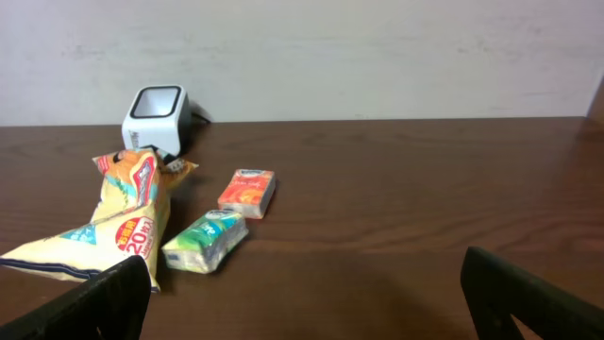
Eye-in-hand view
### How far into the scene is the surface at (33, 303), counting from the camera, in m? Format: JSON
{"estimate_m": 0.279}

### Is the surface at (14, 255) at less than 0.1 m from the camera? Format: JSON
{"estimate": false}

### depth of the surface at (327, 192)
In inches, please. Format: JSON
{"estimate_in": 16.2}

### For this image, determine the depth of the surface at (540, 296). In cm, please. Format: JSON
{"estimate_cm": 6.5}

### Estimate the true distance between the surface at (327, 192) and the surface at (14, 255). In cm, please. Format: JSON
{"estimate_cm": 32.2}

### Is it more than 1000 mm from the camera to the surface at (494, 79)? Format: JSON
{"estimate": false}

